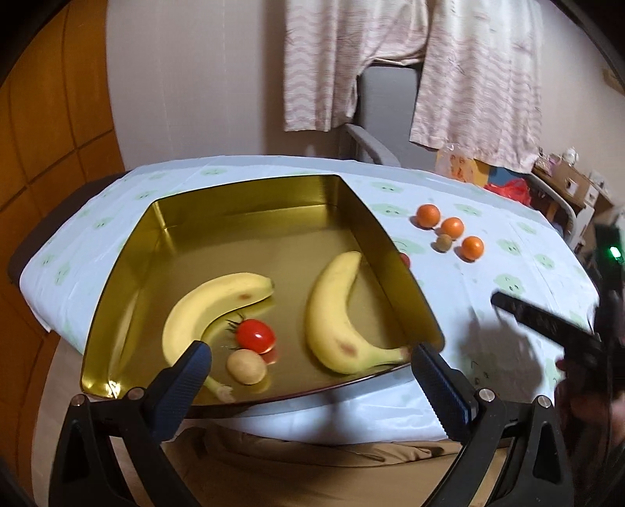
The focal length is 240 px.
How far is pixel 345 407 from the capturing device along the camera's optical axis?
16.2 centimetres

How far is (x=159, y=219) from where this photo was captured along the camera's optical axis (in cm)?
29.9

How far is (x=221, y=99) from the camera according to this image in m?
0.989

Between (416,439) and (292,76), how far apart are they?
1200 millimetres

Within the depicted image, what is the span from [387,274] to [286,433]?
172 millimetres

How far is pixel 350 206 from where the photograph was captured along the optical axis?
29.8 cm

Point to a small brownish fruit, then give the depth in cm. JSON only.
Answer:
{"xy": [246, 366], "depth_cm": 16.2}

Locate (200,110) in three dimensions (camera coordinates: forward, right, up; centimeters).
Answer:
(101.9, -61.5, 90.4)

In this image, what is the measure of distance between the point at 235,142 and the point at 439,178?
1.132 m

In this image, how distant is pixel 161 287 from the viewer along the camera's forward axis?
236 millimetres

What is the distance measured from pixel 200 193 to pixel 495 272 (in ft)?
1.433

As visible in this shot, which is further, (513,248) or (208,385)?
(513,248)

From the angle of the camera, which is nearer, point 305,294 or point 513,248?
point 305,294

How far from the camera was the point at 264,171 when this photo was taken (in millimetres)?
476

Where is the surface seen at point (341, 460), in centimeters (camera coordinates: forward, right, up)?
(14.0, 2.4, -14.5)

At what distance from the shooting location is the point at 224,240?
0.297m

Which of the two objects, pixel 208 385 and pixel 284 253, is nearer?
pixel 208 385

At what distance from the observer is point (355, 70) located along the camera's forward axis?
75.6 centimetres
